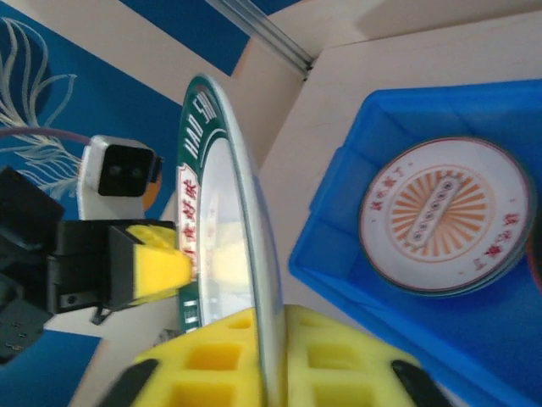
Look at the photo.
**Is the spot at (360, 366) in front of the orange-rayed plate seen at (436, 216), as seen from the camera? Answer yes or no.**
Yes.

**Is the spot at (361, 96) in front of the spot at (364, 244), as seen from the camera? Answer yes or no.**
No.

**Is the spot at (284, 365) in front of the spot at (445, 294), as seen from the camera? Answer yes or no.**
Yes.

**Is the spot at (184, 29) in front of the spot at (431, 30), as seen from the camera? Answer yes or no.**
No.

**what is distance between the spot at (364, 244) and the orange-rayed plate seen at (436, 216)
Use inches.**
Somewhere around 3.4 in.

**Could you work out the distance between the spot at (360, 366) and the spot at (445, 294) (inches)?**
Best guess: 11.5 in.

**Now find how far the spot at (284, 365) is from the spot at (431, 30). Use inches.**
Straight line: 22.6 in.

